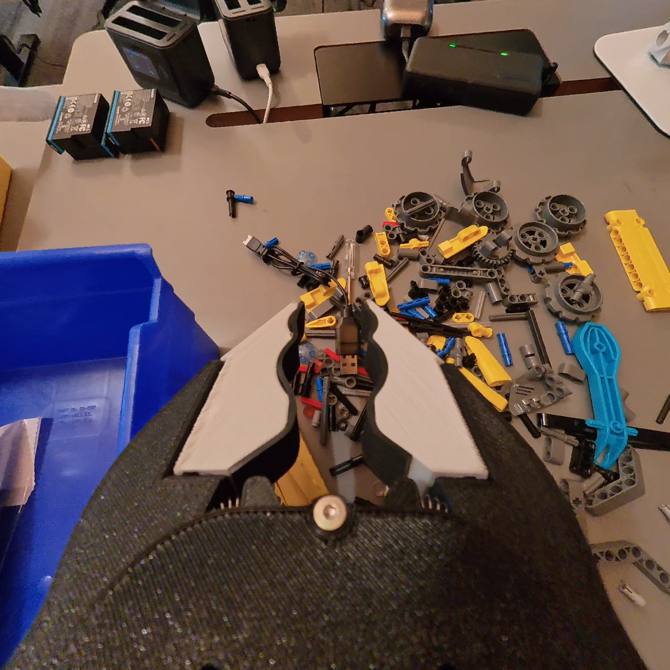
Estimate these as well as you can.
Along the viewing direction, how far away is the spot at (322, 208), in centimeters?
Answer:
24.7 cm.
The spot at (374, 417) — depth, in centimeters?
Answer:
7.6 cm from the camera.
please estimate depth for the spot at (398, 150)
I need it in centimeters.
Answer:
Maybe 26.7 cm.
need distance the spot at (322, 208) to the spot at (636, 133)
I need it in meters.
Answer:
Close to 0.315 m.
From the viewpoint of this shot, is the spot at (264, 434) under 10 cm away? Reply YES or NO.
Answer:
YES
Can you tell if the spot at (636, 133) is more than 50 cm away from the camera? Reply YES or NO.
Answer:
NO
